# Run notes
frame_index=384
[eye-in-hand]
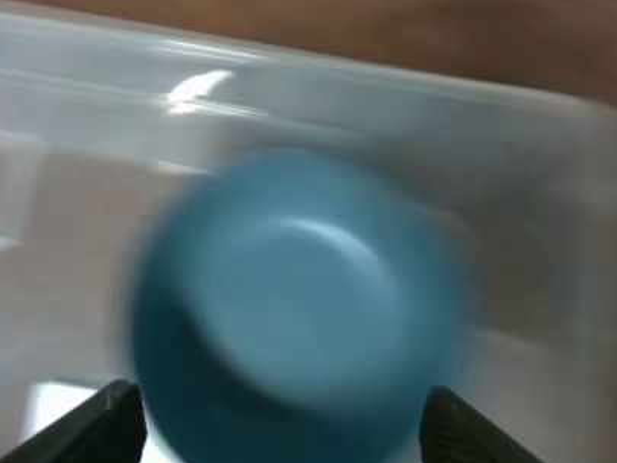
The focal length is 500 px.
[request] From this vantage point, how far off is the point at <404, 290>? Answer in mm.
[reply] 241 mm
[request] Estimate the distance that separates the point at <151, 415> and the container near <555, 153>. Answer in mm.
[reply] 289 mm
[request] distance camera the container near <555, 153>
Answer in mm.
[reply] 331 mm
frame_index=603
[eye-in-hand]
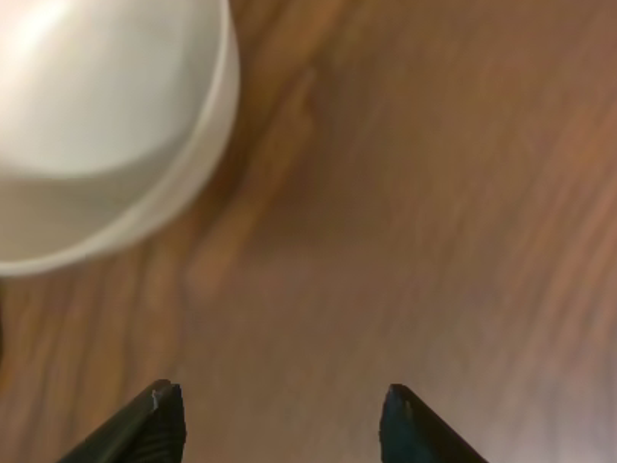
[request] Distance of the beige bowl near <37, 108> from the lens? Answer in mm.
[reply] 247 mm
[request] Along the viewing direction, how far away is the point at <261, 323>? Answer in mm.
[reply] 217 mm
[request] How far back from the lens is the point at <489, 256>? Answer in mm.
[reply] 206 mm
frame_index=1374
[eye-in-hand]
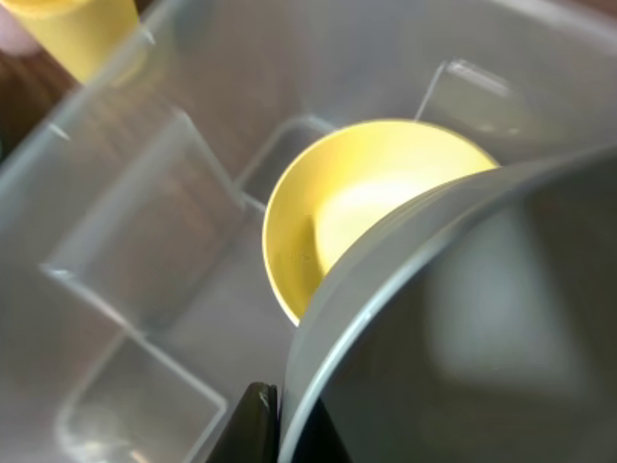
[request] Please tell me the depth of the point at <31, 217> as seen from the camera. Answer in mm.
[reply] 173 mm
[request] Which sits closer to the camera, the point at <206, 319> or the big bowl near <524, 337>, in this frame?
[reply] the big bowl near <524, 337>
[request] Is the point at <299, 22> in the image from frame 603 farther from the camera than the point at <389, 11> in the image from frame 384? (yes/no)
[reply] no
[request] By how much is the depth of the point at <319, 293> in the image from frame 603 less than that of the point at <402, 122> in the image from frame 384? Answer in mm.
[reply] 113 mm
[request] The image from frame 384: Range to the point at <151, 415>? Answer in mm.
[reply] 211 mm
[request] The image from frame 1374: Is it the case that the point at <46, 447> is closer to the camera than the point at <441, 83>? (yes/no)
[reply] no
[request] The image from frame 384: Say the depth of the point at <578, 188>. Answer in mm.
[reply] 328 mm
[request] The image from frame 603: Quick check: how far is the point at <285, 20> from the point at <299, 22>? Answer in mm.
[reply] 7 mm
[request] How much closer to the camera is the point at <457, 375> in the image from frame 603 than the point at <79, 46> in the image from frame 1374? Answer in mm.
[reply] 80 mm
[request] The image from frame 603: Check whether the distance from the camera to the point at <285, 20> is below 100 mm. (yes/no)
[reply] no
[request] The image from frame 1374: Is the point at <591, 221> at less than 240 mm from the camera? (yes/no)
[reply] yes
